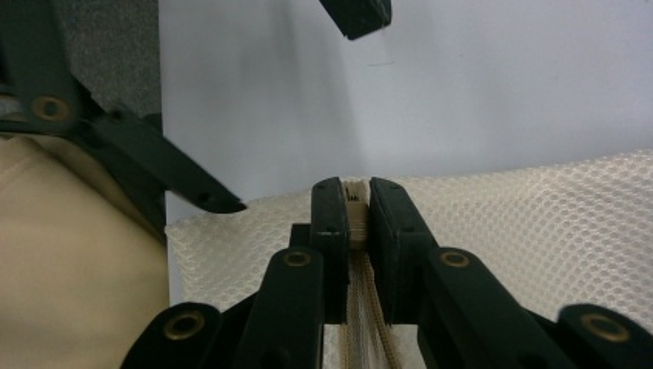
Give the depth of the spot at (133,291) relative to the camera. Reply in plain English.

The camera's distance to the spot at (133,291) comes out to 197 mm.

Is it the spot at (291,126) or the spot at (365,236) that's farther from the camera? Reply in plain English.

Of the spot at (291,126) and the spot at (365,236), the one sitting further away is the spot at (291,126).

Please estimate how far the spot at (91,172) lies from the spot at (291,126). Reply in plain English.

From the spot at (91,172) to the spot at (291,126) it is 145 mm.

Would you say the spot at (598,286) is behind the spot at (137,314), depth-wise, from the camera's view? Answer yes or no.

No

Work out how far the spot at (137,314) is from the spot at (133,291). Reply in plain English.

The estimated distance from the spot at (133,291) to the spot at (137,314) is 14 mm.

